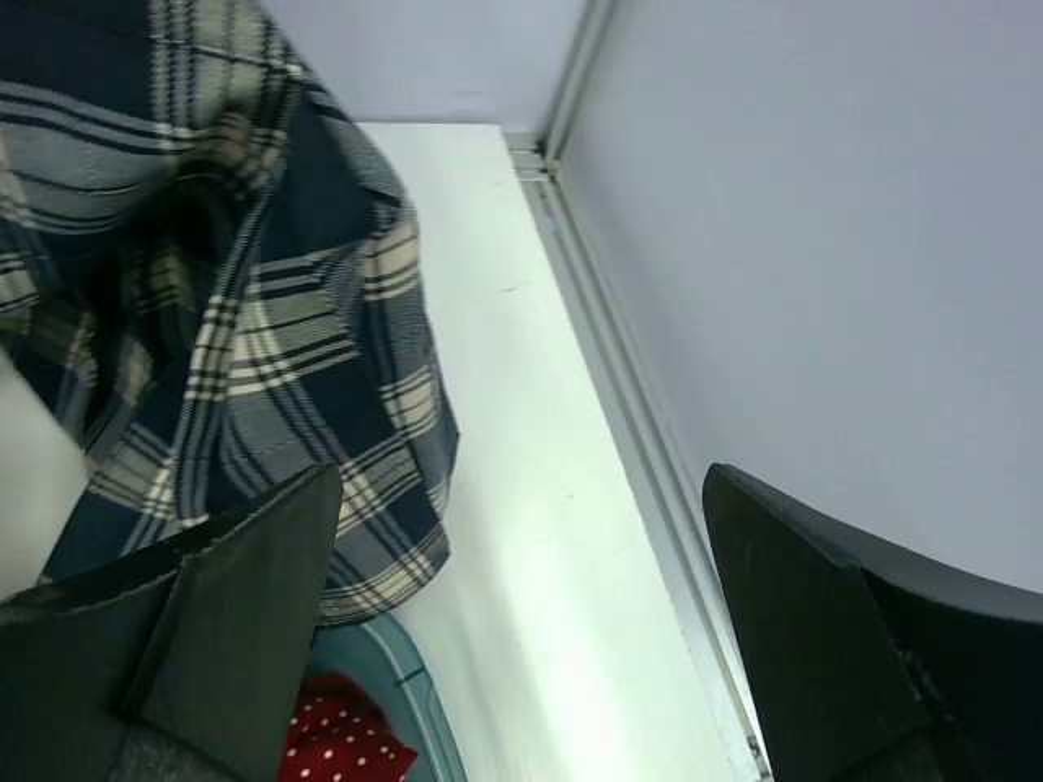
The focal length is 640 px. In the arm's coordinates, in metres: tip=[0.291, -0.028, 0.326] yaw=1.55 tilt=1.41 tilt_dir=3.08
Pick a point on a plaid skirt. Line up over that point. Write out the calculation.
Plaid skirt: pixel (214, 326)
Going straight down, the gripper lands at: (416, 671)
Gap right in the image: about -0.098 m
Gap up in the image: about 0.079 m
Image right, in the arm's axes = (cos(yaw), sin(yaw)) = (cos(1.55), sin(1.55)) = (0.021, 1.000)
Image up, in the arm's axes = (-sin(yaw), cos(yaw)) = (-1.000, 0.021)
Move = gap right * image right + gap up * image up = -0.098 * (0.021, 1.000) + 0.079 * (-1.000, 0.021) = (-0.081, -0.096) m
Target = tip + move = (0.291, -0.028) + (-0.081, -0.096) = (0.210, -0.124) m
Length of the move = sqrt((-0.081)^2 + (-0.096)^2) = 0.126 m
Lined up already (within 0.02 m)? 0.126 >= 0.02, so no
